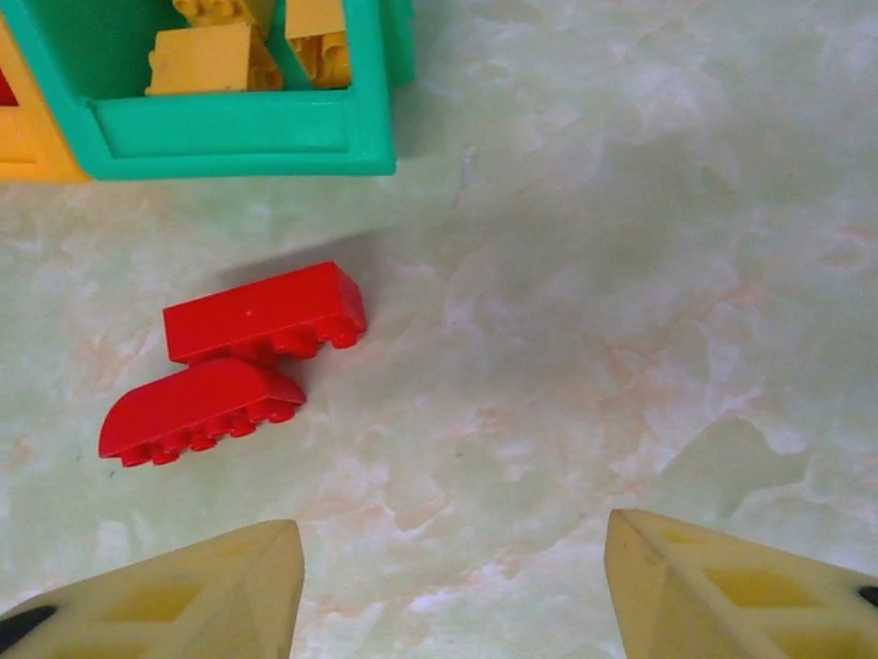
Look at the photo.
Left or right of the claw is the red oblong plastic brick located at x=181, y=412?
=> Confirmed: left.
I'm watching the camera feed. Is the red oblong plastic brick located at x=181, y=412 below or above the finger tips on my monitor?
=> The red oblong plastic brick located at x=181, y=412 appears above the finger tips in the picture.
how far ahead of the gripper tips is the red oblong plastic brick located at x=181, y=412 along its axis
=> 3.2 inches ahead.
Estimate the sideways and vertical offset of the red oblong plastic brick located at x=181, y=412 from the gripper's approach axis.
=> The gripper should go 3.5 inches left and 1.1 inches down.
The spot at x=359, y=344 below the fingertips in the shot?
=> No.
